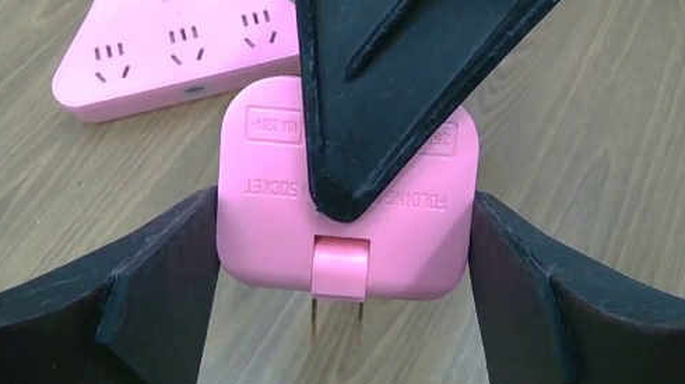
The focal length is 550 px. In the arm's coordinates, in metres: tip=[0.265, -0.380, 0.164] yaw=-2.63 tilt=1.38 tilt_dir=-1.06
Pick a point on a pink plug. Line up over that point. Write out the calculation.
Pink plug: pixel (185, 25)
Going straight down, the gripper lands at: (346, 201)
Offset right in the image ~ -0.097 m
Offset up in the image ~ 0.148 m
Image right, in the arm's axes = (cos(yaw), sin(yaw)) = (cos(-2.63), sin(-2.63)) = (-0.872, -0.490)
Image up, in the arm's axes = (-sin(yaw), cos(yaw)) = (0.490, -0.872)
Move = offset right * image right + offset up * image up = -0.097 * (-0.872, -0.490) + 0.148 * (0.490, -0.872) = (0.157, -0.082) m
Target = tip + move = (0.265, -0.380) + (0.157, -0.082) = (0.422, -0.462) m
Distance to move = sqrt(0.157**2 + (-0.082)**2) = 0.177 m
Lined up before moving (within 0.02 m)? 0.177 >= 0.02, so no
